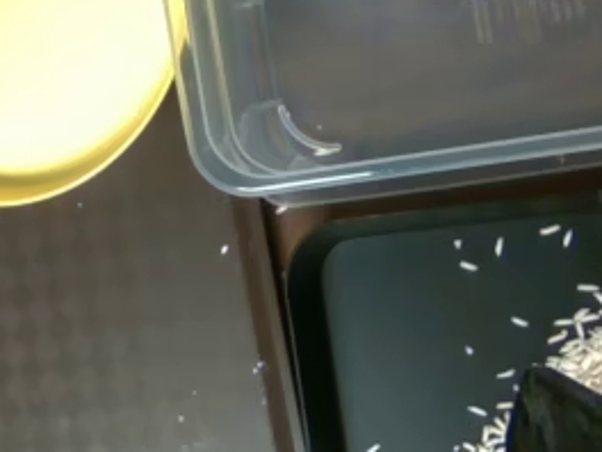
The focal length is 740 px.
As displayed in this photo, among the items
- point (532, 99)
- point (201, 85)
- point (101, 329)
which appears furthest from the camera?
point (101, 329)

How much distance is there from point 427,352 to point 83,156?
0.170m

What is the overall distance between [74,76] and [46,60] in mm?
17

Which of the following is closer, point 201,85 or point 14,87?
point 201,85

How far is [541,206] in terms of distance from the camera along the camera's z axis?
0.314 metres

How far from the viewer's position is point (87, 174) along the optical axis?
1.047 ft

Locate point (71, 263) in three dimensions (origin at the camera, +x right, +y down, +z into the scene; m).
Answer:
(-0.107, 0.018, 0.337)

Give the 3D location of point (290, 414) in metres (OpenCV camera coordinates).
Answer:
(-0.006, 0.078, 0.325)

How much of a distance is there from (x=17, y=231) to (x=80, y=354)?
66 millimetres

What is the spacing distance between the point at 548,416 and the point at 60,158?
281 millimetres

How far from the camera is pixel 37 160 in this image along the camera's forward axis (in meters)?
0.336

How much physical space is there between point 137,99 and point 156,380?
127 mm

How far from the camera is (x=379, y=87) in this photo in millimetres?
316

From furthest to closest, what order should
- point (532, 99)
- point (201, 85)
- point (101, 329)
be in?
point (101, 329) → point (532, 99) → point (201, 85)

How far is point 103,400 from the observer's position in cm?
33.7

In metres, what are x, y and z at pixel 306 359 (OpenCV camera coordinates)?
(0.000, 0.055, 0.325)

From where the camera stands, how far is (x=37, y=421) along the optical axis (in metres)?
0.342

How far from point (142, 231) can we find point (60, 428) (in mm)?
101

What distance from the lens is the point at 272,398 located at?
12.84 inches

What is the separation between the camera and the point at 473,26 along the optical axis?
310 millimetres

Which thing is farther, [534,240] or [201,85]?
[534,240]

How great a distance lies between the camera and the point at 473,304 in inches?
12.52

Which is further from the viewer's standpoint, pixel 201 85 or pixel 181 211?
pixel 181 211
